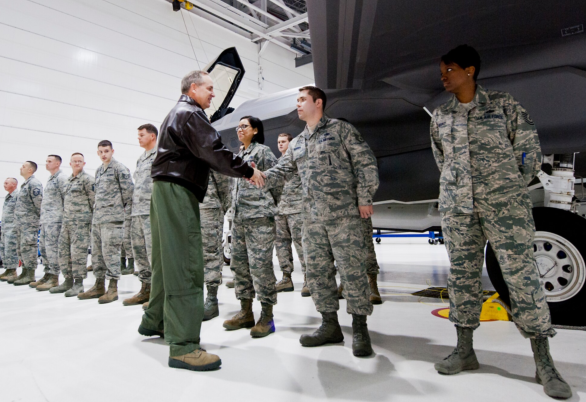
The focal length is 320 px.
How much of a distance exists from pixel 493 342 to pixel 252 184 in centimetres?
187

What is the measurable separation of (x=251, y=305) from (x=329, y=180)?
121 cm

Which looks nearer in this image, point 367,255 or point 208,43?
point 367,255

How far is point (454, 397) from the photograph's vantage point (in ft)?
4.28

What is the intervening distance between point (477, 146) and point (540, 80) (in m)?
1.20

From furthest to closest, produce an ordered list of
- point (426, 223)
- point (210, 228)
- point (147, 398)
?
point (426, 223), point (210, 228), point (147, 398)

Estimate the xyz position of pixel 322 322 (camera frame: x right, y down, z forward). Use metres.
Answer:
(0.19, 0.77, 2.05)

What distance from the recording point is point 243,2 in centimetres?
1079

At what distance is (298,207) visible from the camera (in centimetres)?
397

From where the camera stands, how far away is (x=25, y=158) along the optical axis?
25.7 ft

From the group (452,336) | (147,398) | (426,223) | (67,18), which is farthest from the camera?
(67,18)

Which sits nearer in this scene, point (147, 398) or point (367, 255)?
point (147, 398)

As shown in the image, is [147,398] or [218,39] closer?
[147,398]

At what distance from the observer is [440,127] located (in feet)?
5.81

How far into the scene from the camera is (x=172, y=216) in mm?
1720

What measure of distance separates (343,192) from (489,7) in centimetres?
153

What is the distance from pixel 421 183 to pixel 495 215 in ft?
5.84

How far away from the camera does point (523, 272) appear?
1.48m

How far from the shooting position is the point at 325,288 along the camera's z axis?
2.02 meters

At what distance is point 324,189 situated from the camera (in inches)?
78.9

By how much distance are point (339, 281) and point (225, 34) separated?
1095 centimetres

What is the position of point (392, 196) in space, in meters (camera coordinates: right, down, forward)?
(1.10, -0.05, 3.56)

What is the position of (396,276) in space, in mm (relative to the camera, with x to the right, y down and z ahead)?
(1522, 1118, 4745)
